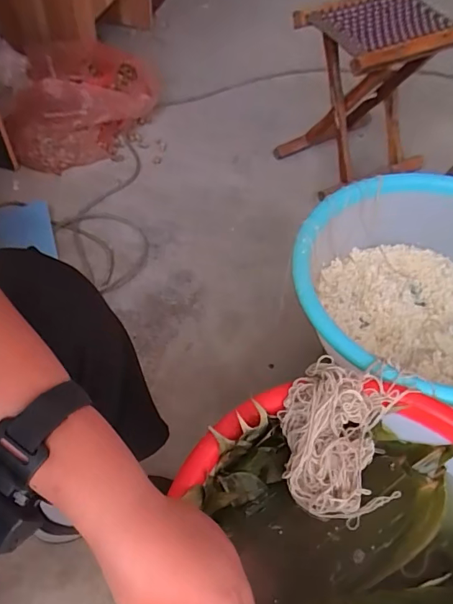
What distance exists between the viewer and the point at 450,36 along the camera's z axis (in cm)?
105.1

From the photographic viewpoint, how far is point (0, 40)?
1425 mm

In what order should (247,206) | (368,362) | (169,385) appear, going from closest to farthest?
(368,362) < (169,385) < (247,206)

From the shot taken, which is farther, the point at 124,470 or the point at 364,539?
the point at 364,539

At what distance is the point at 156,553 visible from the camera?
24.1cm

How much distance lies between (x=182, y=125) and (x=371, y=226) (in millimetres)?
825

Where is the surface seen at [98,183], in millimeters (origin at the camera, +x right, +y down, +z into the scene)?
(-342, -296, 1284)

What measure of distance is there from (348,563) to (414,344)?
29.8 cm

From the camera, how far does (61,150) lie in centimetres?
126.0

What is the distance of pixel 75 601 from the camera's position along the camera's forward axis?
0.61 meters

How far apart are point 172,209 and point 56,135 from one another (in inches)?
14.26

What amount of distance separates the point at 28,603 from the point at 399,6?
4.436 ft

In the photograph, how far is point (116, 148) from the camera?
1.35 meters

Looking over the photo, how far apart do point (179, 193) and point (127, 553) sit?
110.6 centimetres

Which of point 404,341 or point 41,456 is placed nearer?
point 41,456

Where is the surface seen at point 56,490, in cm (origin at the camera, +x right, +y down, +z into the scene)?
(-10.0, 11.1, 24.8)

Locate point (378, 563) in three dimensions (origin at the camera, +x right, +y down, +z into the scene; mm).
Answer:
(148, 255, 405)

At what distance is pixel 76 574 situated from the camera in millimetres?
629

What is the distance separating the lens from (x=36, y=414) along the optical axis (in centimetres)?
26.1

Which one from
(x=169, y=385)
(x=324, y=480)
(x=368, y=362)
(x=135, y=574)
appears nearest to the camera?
(x=135, y=574)

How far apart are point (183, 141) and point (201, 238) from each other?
321mm

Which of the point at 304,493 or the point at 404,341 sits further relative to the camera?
the point at 404,341

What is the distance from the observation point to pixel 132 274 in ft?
3.44
